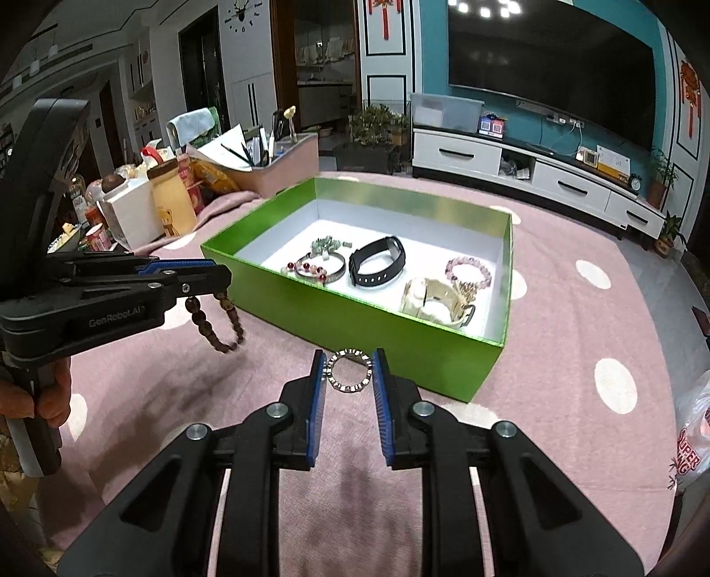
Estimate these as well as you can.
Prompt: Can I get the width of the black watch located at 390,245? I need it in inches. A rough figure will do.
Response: Best guess: 3 in.

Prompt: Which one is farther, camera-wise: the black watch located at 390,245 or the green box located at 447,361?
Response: Looks like the black watch.

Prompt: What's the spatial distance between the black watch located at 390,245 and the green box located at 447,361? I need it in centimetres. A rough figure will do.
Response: Close to 18 cm.

